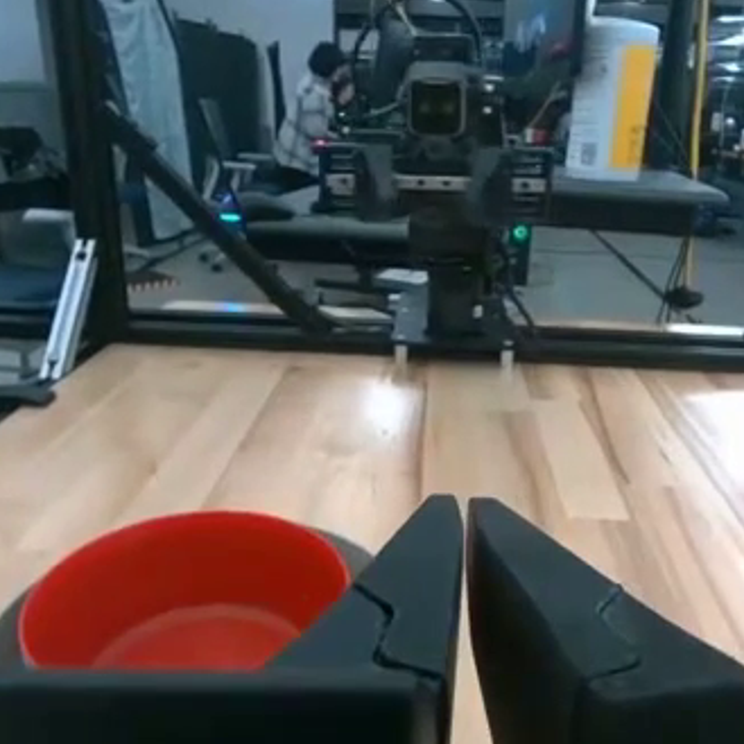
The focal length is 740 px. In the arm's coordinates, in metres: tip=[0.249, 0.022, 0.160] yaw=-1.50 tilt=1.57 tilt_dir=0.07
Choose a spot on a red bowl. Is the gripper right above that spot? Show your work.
Red bowl: at (188, 586)
Going straight down, the gripper lands: below the picture
Error right in the picture: about -0.100 m
Error up in the picture: about 0.174 m
Picture right, in the arm's axes = (cos(yaw), sin(yaw)) = (cos(-1.50), sin(-1.50)) = (0.071, -0.997)
Picture up, in the arm's axes = (-sin(yaw), cos(yaw)) = (0.997, 0.071)
Move = error right * picture right + error up * picture up = -0.100 * (0.071, -0.997) + 0.174 * (0.997, 0.071) = (0.166, 0.112) m
New position = tip + move = (0.249, 0.022) + (0.166, 0.112) = (0.415, 0.134) m
Length of the move = sqrt(0.166^2 + 0.112^2) = 0.200 m
Lined up (within 0.02 m)? 0.200 >= 0.02, so no
